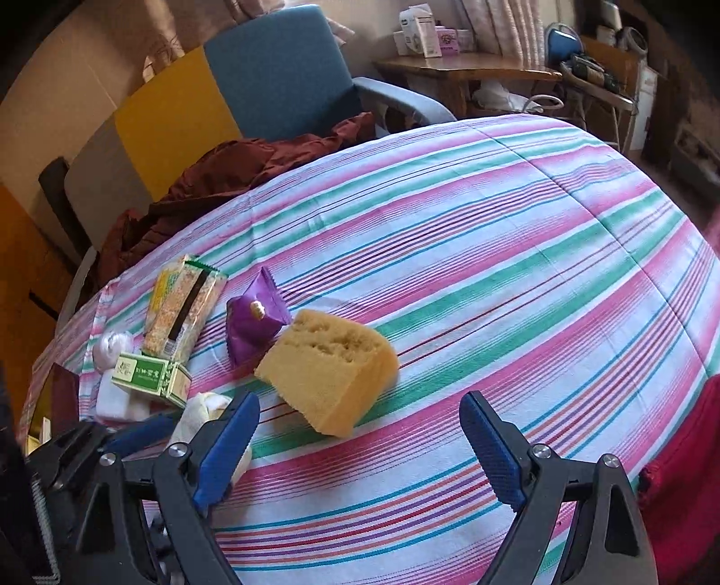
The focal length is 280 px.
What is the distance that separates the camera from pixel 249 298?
0.591 feet

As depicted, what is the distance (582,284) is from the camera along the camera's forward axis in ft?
0.516

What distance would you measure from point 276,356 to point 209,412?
5.3 cm

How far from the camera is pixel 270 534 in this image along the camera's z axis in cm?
12.4

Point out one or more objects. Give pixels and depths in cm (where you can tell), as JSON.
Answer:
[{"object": "chair", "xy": [279, 72]}, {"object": "maroon cloth", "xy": [216, 180], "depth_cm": 39.6}]

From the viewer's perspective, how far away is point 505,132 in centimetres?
28.5

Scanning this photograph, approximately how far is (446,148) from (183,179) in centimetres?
45.9

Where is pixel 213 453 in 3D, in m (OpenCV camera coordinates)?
(-0.046, 0.043, 0.071)

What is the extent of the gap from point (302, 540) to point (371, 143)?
1.405ft

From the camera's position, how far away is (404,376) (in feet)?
0.530

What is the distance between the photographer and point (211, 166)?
392 mm

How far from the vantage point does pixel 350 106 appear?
2.168 ft

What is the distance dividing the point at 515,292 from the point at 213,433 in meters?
0.191

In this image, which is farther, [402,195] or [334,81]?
[334,81]

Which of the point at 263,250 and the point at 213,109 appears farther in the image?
the point at 213,109

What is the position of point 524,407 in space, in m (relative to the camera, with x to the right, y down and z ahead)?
(0.095, 0.053, 0.132)

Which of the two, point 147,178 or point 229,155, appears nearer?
point 229,155

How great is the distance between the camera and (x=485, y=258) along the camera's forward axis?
0.190m
